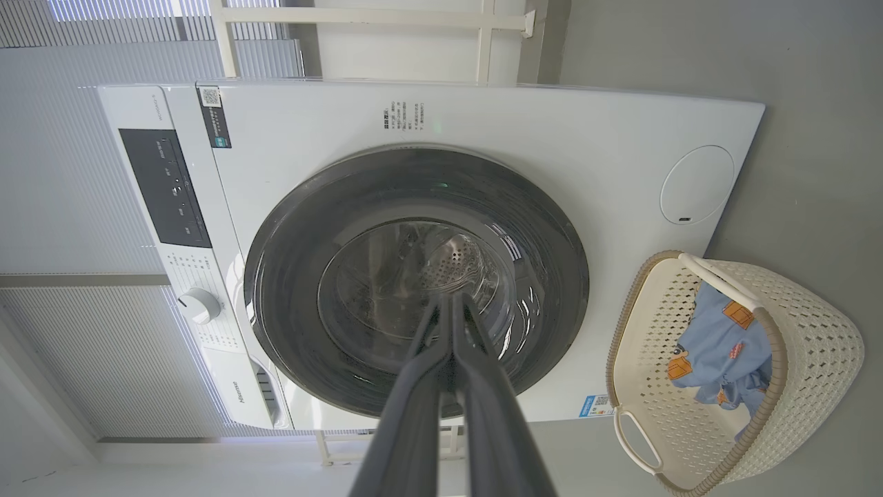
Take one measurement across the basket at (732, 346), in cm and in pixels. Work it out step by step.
Physical size: about 29.5 cm
Edges: (649, 471), (780, 275)
Apparent size = sqrt((780 - 649)^2 + (471 - 275)^2) = 236 px
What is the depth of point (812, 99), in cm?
36.1
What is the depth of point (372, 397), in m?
0.552
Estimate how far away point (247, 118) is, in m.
0.367
